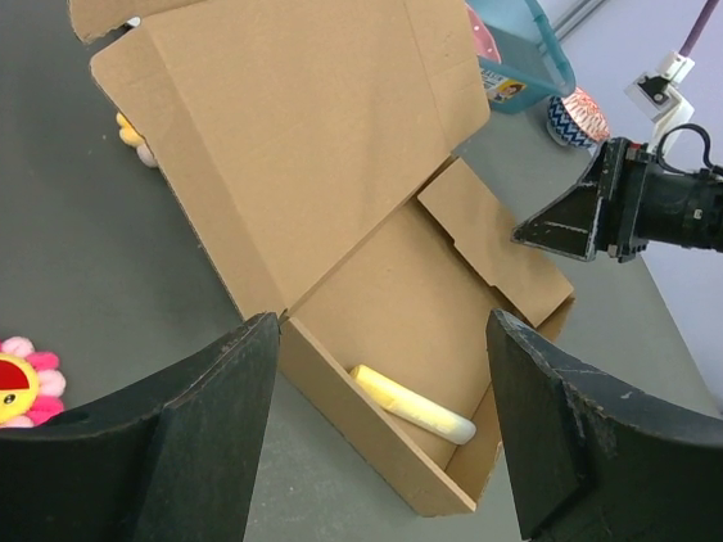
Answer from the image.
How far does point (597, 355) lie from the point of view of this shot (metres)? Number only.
0.600

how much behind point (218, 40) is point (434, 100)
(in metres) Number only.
0.164

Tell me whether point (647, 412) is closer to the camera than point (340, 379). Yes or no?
yes

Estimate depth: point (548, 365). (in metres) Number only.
0.099

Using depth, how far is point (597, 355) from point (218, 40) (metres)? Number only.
0.539

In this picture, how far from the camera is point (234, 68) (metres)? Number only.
0.290

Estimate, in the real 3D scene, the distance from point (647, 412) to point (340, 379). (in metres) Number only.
0.261

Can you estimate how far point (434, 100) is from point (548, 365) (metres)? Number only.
0.389

